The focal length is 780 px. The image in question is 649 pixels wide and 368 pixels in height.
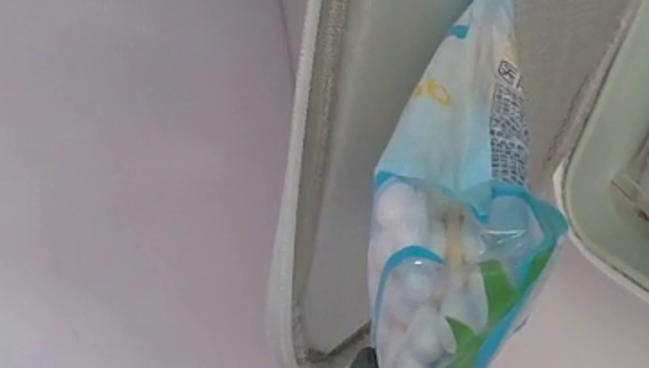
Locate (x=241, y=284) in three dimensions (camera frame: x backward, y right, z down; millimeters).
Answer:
(-627, -65, 81)

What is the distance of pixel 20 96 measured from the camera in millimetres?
540

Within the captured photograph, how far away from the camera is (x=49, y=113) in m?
0.550

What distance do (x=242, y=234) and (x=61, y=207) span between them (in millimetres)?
144

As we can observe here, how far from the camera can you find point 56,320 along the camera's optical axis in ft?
1.740

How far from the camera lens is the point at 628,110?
0.418m

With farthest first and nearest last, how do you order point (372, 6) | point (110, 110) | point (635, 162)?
1. point (110, 110)
2. point (635, 162)
3. point (372, 6)

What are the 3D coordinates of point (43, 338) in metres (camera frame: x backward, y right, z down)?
(-0.523, -0.182, 0.102)

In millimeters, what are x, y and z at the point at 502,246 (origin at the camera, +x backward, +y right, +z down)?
(-126, 30, 10)

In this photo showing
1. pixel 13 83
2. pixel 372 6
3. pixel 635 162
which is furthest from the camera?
pixel 13 83

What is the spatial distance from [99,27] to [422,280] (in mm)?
510

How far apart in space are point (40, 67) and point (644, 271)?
40.9 centimetres

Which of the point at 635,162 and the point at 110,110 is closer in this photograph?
the point at 635,162

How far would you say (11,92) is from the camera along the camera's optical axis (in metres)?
0.536

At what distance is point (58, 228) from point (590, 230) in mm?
348

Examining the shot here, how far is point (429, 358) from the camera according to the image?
113 millimetres

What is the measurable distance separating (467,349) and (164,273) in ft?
1.618

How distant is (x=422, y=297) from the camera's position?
117mm

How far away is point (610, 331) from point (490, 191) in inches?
14.99

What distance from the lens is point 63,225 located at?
54.4cm

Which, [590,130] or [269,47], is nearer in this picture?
[590,130]

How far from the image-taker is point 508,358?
1.752 ft
